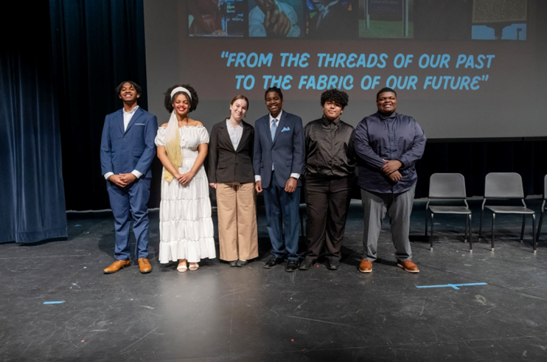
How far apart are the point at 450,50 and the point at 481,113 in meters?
0.87

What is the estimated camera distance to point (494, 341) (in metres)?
2.28

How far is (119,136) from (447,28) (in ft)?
13.4

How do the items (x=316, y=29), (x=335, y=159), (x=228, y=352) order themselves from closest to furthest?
1. (x=228, y=352)
2. (x=335, y=159)
3. (x=316, y=29)

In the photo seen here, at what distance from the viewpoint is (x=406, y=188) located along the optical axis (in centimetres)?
334

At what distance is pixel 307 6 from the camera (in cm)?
510

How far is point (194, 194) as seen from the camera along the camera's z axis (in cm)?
350

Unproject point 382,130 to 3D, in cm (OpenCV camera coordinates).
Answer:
(85, -39, 335)

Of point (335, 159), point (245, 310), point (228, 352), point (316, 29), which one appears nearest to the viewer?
point (228, 352)

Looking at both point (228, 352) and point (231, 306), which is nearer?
point (228, 352)

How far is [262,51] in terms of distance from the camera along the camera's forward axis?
5.14 m

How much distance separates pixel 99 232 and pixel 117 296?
2.23 metres

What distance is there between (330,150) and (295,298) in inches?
46.3

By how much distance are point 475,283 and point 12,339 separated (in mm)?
3031

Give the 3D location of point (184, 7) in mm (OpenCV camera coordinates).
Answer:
(-1024, -1996, 4961)

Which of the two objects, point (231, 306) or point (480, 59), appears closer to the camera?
point (231, 306)

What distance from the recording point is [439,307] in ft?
8.95

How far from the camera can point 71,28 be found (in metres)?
5.75

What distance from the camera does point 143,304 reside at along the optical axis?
285cm

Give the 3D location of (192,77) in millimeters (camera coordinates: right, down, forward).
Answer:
(-963, -1229, 5090)

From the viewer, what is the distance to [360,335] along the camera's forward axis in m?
2.37

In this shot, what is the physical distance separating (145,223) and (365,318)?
1948mm

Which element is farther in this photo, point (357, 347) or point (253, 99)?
point (253, 99)
